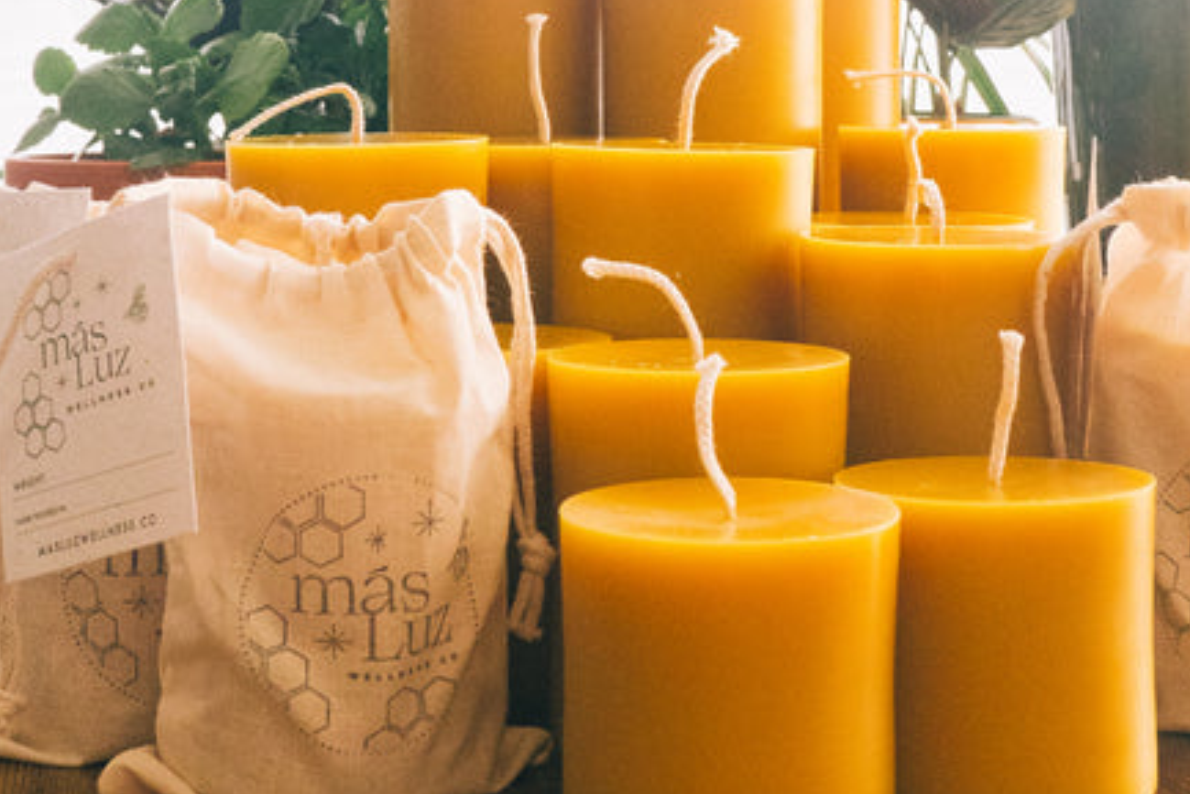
- Based on this photo, what's the distance between the paper hang tag at 89,394 and the short yellow candle at 729,679?
- 16.2 centimetres
- Distance, the cotton drawstring bag at 342,517 to the terracotta pot at 92,171?
- 28.5 centimetres
